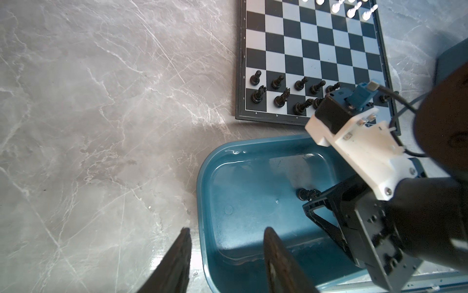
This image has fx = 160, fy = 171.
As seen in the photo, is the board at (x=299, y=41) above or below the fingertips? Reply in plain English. In the photo, the board at (x=299, y=41) is above the fingertips.
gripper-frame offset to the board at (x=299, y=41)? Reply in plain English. Reaching the board means the fingers travel 13.8 centimeters to the right, 11.0 centimeters up and 29.0 centimeters forward.
